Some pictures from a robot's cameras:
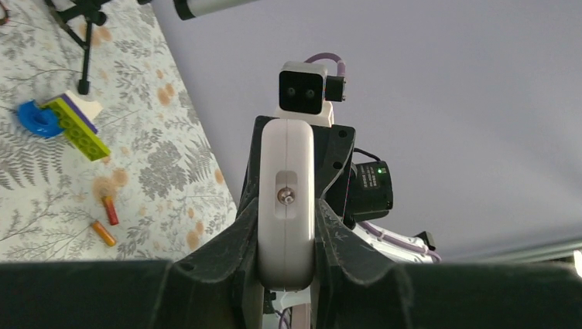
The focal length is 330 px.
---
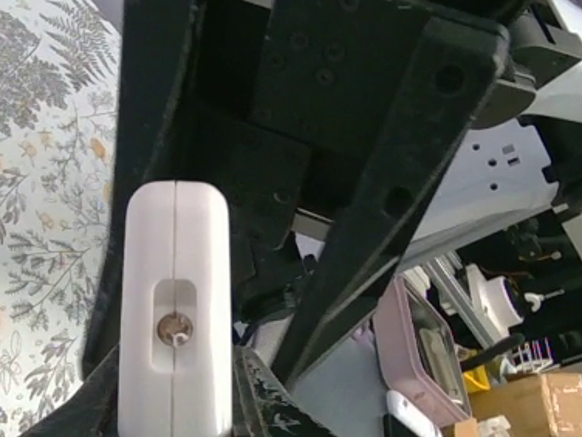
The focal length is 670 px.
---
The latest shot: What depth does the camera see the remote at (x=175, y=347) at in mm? 95 mm
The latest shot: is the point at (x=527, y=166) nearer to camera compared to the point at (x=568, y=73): no
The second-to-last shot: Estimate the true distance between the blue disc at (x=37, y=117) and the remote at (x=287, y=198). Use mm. 441 mm
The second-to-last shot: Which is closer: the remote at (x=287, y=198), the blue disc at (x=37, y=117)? the remote
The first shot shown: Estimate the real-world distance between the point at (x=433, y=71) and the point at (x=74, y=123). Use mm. 694 mm
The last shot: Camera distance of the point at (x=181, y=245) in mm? 101 mm
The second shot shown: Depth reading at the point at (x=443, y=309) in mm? 1455 mm
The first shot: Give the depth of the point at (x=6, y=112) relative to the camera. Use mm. 386 mm
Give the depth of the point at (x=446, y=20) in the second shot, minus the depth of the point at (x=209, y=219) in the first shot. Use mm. -572 mm
